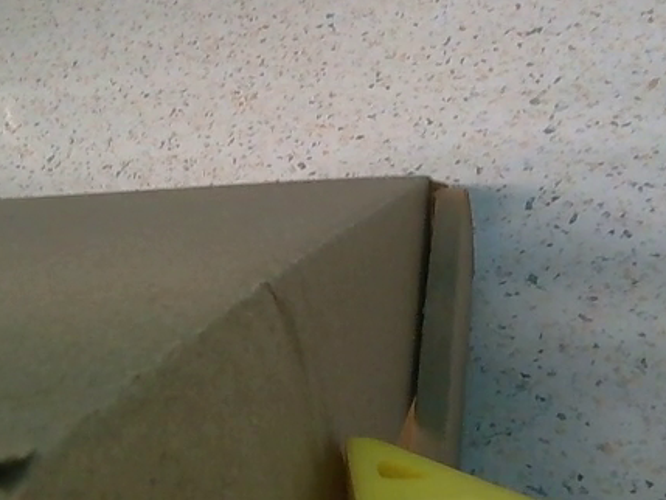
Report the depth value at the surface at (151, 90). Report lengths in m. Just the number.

0.335

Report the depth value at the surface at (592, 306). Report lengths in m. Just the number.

0.197

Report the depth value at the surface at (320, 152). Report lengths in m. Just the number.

0.270

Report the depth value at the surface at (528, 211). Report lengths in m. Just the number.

0.223

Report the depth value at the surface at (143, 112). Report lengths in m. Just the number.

0.325

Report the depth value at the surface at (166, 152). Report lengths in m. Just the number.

0.301

